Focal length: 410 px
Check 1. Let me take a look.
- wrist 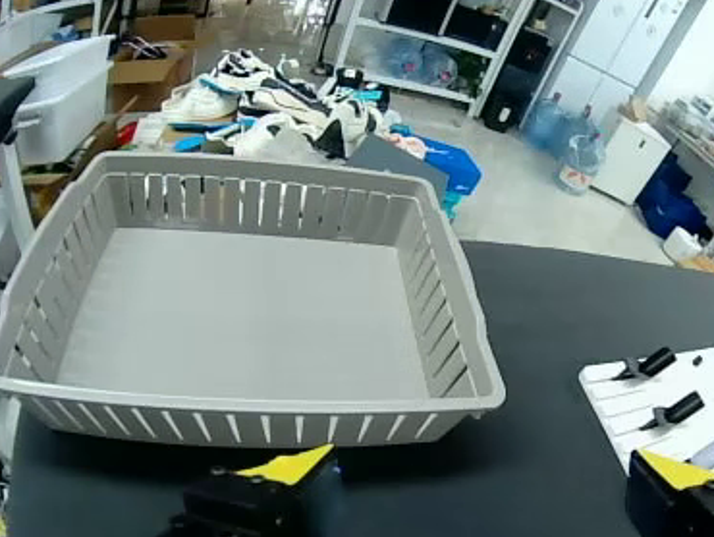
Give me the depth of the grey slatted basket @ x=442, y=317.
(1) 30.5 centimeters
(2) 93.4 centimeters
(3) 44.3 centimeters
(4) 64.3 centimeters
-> 1
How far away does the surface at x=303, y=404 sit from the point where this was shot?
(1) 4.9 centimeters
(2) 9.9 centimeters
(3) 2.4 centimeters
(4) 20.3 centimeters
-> 4
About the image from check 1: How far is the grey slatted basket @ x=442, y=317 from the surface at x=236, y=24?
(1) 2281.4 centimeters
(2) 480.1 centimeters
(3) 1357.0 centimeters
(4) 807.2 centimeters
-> 2
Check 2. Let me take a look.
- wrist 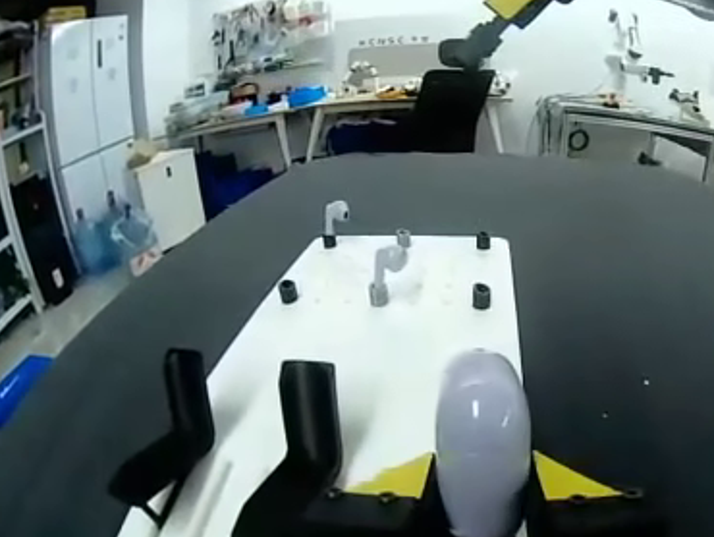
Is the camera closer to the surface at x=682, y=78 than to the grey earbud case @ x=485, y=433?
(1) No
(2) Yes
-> 1
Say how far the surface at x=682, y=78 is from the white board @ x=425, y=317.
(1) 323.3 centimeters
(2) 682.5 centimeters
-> 1
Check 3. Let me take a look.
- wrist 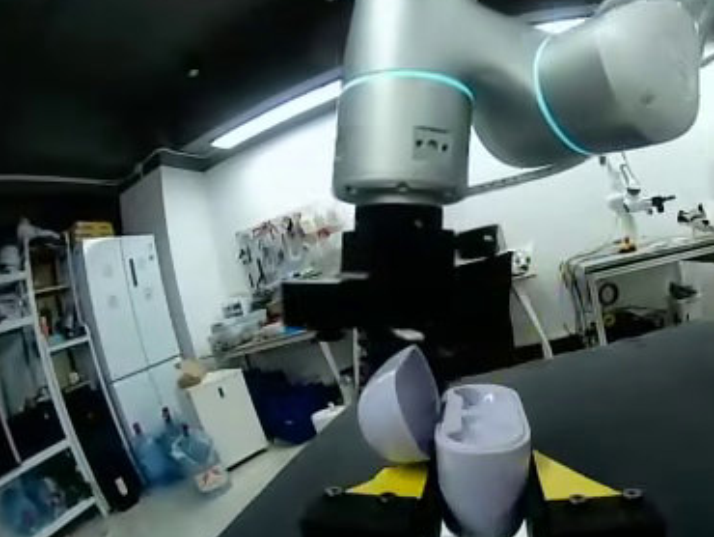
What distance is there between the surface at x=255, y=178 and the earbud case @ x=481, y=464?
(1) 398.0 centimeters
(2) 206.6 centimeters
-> 1
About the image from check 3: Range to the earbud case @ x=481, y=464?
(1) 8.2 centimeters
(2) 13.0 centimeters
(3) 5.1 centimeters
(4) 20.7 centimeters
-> 1
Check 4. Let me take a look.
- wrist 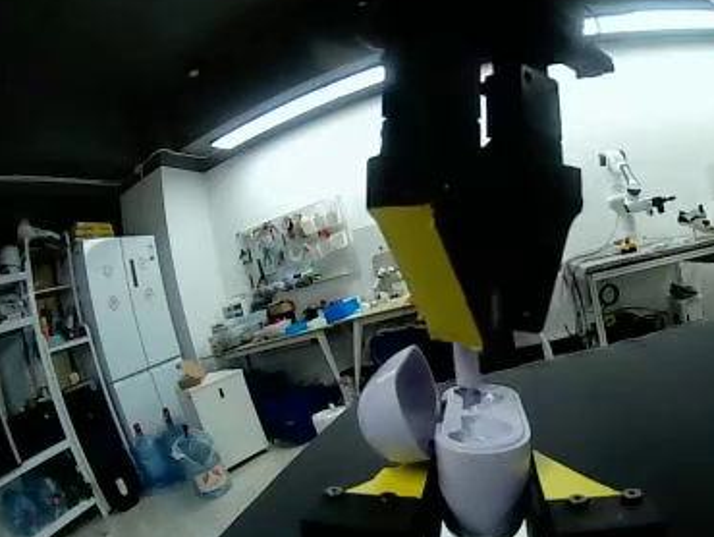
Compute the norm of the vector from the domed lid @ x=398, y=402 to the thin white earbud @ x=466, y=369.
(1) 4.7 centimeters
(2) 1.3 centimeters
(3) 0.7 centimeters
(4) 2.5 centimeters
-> 4
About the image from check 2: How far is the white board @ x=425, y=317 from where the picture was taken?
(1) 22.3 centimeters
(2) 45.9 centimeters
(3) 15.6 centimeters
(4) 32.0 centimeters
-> 1
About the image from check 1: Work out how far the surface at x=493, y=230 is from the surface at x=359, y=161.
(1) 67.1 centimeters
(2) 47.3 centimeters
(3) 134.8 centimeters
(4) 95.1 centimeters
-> 3
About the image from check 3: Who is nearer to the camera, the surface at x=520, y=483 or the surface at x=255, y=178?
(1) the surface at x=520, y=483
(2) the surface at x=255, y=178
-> 1
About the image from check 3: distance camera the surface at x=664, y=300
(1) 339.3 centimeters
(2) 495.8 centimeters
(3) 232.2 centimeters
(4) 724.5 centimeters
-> 3
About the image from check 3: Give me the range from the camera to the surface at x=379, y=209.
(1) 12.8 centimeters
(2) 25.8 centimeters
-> 2
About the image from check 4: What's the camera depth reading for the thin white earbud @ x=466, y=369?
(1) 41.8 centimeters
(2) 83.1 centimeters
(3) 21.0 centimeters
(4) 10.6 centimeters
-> 4
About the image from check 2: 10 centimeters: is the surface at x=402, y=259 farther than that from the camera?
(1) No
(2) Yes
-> 2
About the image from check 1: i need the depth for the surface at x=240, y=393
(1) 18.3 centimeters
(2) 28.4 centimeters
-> 2
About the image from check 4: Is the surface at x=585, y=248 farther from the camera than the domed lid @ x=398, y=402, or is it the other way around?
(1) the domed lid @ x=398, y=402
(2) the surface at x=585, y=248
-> 2
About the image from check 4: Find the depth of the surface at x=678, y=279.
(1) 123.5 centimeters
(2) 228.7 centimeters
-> 2
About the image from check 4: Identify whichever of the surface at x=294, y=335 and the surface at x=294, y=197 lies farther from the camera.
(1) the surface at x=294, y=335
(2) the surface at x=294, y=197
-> 2
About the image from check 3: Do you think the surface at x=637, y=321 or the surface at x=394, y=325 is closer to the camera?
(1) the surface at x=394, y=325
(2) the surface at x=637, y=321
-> 1
